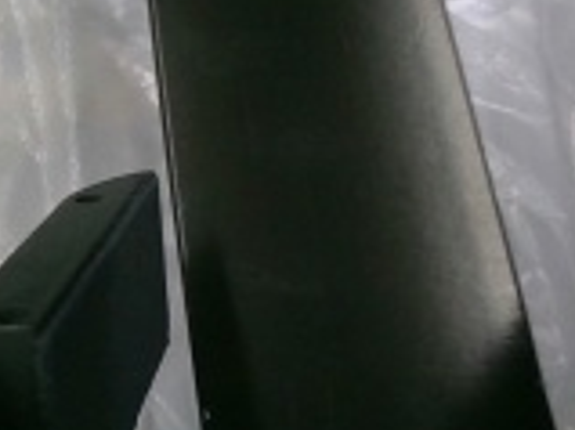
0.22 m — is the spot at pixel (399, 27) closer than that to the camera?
Yes
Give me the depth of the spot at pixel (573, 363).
About 0.161 m.
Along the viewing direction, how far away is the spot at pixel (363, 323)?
Somewhere near 0.112 m.
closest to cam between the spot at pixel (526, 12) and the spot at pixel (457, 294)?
Should be the spot at pixel (457, 294).
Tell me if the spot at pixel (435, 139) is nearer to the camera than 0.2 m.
Yes
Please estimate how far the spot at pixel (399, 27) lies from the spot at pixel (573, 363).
Looks like 0.083 m.
